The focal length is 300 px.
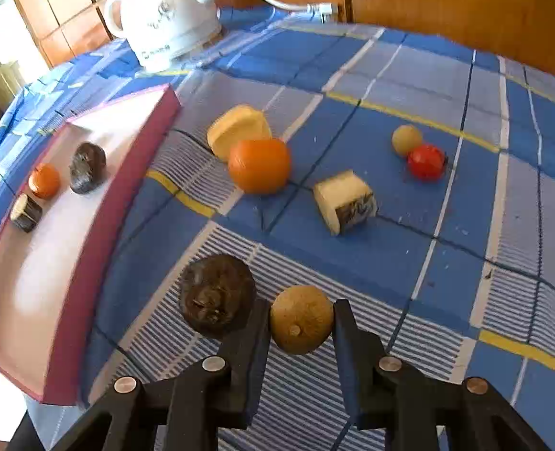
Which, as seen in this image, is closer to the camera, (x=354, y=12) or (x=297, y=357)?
(x=297, y=357)

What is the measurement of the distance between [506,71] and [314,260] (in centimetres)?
34.1

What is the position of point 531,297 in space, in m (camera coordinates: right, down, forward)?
(0.150, 0.043, 0.123)

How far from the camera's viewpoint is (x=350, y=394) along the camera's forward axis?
0.230 feet

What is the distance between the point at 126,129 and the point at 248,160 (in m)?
0.20

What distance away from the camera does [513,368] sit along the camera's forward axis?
10.5cm

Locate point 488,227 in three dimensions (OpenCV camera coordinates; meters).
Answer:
(0.136, 0.001, 0.155)

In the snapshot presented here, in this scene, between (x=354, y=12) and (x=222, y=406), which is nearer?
(x=222, y=406)

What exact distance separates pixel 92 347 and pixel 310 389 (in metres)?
0.13

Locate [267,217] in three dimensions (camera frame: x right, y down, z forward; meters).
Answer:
(-0.007, -0.005, 0.191)

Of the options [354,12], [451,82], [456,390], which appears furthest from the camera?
[354,12]

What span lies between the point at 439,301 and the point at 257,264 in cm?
10.6

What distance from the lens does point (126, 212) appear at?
0.20 metres

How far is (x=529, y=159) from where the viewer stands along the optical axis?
0.17 metres

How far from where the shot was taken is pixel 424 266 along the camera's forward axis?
0.501 ft

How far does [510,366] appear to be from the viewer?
10.7cm

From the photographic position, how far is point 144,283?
0.576ft

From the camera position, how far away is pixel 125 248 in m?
0.18

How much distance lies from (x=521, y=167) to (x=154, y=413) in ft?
0.89

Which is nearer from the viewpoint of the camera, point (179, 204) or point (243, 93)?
point (179, 204)

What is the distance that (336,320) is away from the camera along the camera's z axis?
0.10 meters

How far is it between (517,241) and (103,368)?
0.27m

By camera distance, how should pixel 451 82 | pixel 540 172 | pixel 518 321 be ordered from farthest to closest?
pixel 451 82 → pixel 540 172 → pixel 518 321
